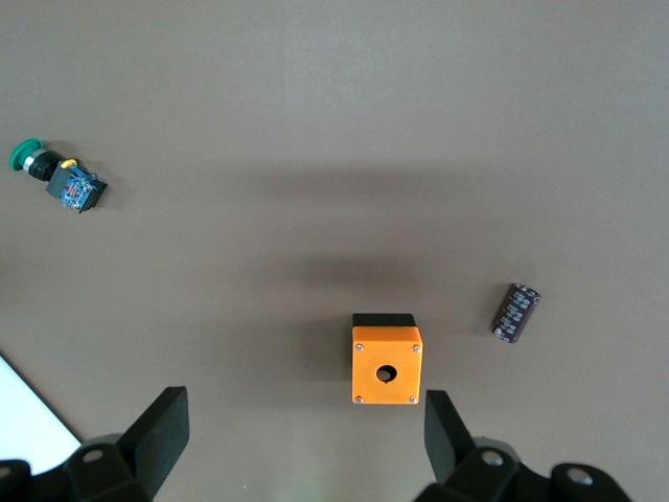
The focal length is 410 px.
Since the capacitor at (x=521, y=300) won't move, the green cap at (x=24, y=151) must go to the right in the image to meet it.
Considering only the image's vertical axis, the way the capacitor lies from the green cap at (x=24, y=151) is down.
